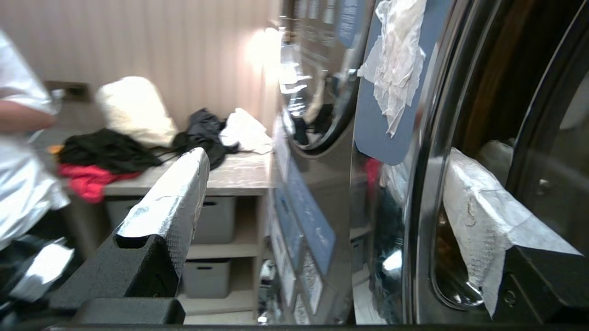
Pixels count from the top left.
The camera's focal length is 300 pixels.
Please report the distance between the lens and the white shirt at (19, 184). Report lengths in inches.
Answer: 34.2 inches
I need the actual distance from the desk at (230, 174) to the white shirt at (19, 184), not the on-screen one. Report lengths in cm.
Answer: 65.8 centimetres
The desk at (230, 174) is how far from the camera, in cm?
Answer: 125.8 centimetres
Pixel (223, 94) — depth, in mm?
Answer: 1502 millimetres
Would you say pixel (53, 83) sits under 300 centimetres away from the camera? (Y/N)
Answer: Y
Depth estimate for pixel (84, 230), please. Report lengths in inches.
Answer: 45.5 inches
